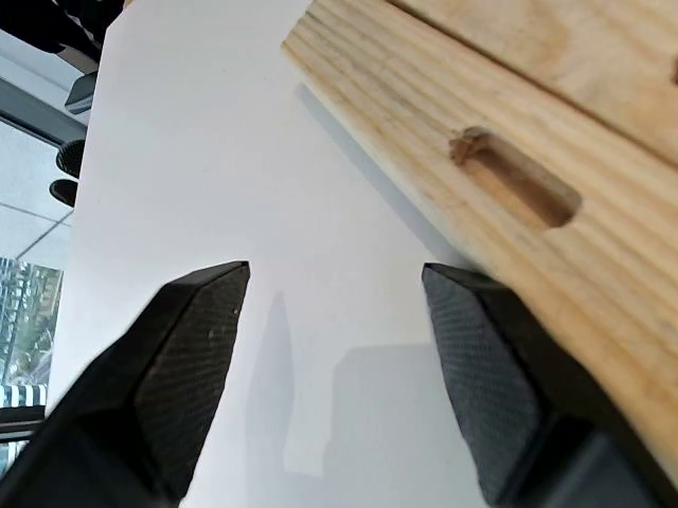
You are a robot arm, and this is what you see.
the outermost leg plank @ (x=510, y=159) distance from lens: 8.4 centimeters
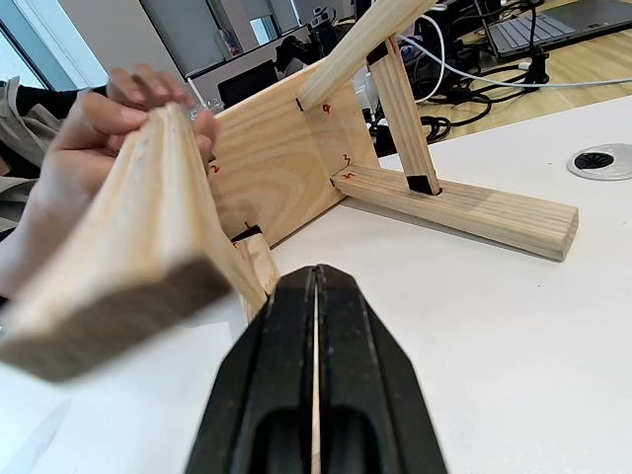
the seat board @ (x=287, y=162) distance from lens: 30.6 centimeters
